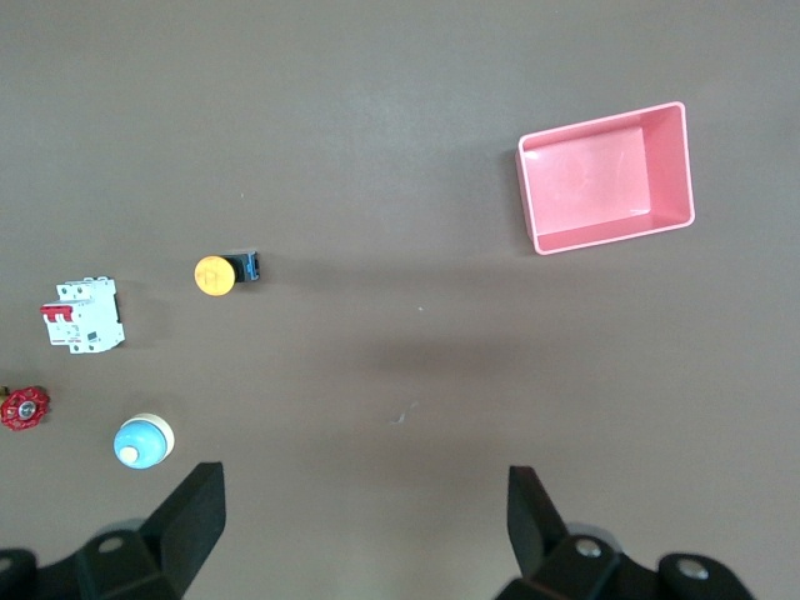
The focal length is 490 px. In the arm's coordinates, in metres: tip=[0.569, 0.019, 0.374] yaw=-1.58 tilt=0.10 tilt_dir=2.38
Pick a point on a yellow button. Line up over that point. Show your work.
Yellow button: at (215, 275)
Spot straight below the gripper: (414, 290)
Gap right in the picture ≈ -0.188 m
Gap up in the picture ≈ 0.028 m
Picture right, in the arm's axes = (cos(yaw), sin(yaw)) = (cos(-1.58), sin(-1.58)) = (-0.009, -1.000)
Picture up, in the arm's axes = (-sin(yaw), cos(yaw)) = (1.000, -0.009)
Move = gap right × picture right + gap up × picture up = -0.188 × (-0.009, -1.000) + 0.028 × (1.000, -0.009) = (0.030, 0.188) m
New position = tip + move = (0.569, 0.019) + (0.030, 0.188) = (0.599, 0.207) m
Distance to move = √(0.030² + 0.188²) = 0.190 m
Lined up before moving (within 0.02 m)? 0.190 ≥ 0.02, so no
